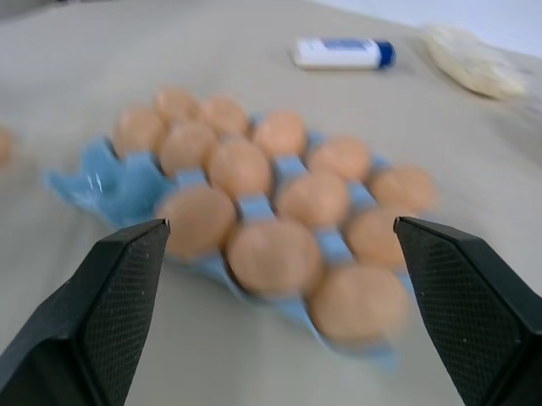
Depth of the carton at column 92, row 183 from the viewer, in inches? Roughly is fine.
I'd estimate 10 inches.

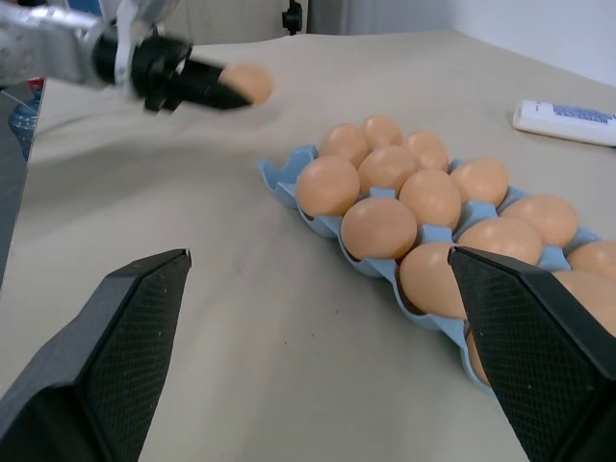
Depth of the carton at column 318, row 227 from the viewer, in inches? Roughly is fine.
I'd estimate 11 inches.

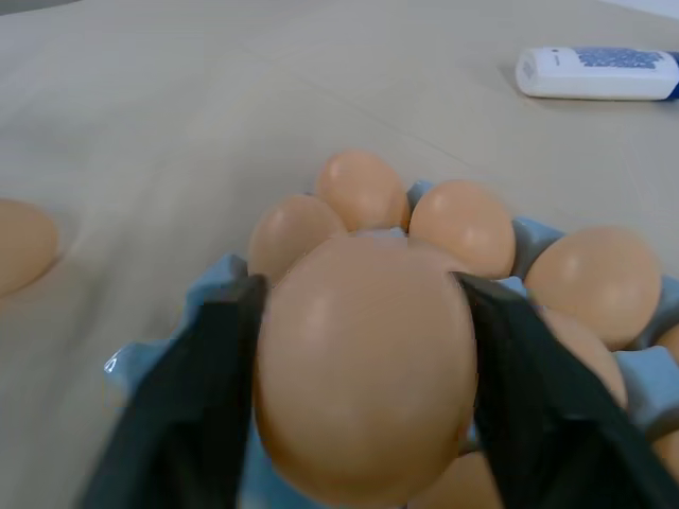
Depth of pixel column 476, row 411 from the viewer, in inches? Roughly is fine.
I'd estimate 3 inches.

